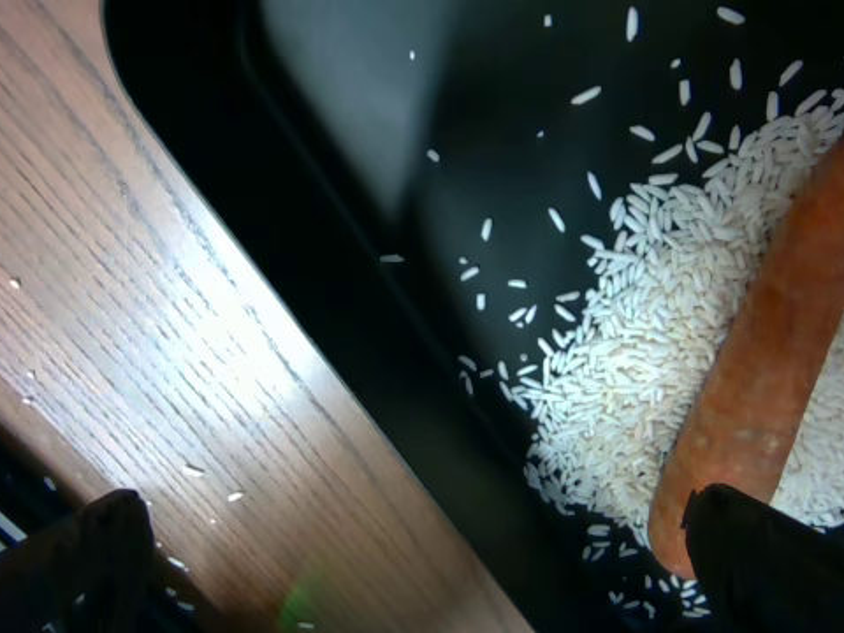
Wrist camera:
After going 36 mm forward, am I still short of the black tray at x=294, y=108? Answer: yes
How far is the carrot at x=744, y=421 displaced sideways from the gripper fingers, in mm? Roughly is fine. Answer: right: 86 mm
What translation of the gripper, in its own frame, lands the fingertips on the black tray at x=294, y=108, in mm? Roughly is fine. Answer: left: 30 mm, then up: 56 mm, then forward: 85 mm
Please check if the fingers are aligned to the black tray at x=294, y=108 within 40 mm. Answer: no
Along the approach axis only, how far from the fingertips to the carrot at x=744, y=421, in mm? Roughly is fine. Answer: 49 mm
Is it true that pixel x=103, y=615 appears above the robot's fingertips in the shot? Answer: no
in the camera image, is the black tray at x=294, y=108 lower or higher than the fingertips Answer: higher
